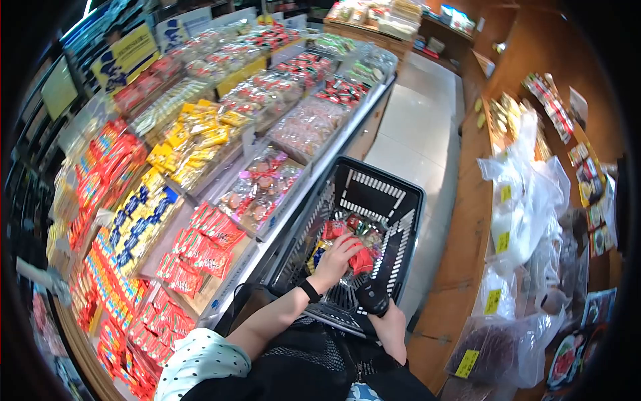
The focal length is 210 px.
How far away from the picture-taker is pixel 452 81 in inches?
121.48

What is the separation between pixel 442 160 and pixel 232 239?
7.069 ft

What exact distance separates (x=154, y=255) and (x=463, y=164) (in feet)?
7.677

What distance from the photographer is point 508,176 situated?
0.735m

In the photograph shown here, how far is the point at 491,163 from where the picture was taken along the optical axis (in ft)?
2.607

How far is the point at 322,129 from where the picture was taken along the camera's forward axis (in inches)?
28.55

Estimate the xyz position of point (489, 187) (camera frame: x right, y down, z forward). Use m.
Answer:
(1.079, -0.112, 0.950)

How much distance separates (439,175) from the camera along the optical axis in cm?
179.5

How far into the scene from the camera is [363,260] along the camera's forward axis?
1.520 feet

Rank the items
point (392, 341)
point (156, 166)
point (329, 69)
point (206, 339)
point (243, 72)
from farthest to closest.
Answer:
point (329, 69)
point (243, 72)
point (156, 166)
point (392, 341)
point (206, 339)

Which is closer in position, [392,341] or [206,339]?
[206,339]

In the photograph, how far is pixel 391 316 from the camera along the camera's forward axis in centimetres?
34.4

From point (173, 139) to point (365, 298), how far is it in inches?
25.27

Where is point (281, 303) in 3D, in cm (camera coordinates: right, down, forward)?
(-7.3, 19.9, 38.0)

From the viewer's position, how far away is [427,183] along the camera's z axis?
5.736ft

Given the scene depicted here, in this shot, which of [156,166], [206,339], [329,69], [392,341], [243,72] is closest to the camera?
[206,339]

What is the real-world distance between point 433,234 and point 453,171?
0.843 metres

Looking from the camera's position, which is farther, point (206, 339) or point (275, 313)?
point (275, 313)

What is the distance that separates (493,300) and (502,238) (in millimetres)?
300

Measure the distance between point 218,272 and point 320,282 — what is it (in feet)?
0.933

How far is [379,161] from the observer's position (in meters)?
1.657

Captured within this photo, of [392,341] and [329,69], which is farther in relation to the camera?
[329,69]

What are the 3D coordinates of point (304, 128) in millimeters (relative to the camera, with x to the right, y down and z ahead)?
(-49, -281, 711)
